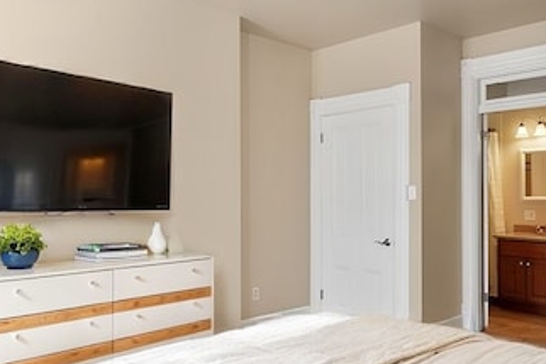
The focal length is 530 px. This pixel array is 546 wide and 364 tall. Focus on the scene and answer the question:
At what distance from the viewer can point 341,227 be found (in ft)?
16.2

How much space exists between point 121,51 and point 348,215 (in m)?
2.49

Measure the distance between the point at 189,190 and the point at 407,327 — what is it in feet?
6.64

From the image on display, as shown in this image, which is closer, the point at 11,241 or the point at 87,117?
the point at 11,241

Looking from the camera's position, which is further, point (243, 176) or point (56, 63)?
point (243, 176)

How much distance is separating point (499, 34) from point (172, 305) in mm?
3509

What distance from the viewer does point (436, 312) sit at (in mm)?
4455

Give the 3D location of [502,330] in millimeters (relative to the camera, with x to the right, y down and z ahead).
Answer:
(2132, 1379, 4903)

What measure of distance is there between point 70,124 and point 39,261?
808 mm

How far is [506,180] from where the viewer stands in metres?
6.21

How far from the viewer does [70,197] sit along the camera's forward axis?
122 inches

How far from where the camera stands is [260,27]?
4418mm

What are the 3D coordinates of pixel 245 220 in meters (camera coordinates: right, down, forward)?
(-0.24, 0.33, 4.52)

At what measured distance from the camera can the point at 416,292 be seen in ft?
14.2

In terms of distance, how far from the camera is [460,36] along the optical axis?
4700mm

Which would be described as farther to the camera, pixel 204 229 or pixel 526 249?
pixel 526 249

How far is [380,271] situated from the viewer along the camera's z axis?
15.1 feet

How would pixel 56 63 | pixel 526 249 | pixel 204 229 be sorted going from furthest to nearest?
pixel 526 249 → pixel 204 229 → pixel 56 63

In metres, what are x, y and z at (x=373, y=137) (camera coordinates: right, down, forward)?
(0.90, -0.39, 4.69)

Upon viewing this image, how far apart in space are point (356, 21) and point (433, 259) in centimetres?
207

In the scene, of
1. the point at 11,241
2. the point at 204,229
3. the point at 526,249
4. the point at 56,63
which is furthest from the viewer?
the point at 526,249

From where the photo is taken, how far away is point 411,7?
3.98 meters

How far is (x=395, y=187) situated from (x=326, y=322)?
231 centimetres
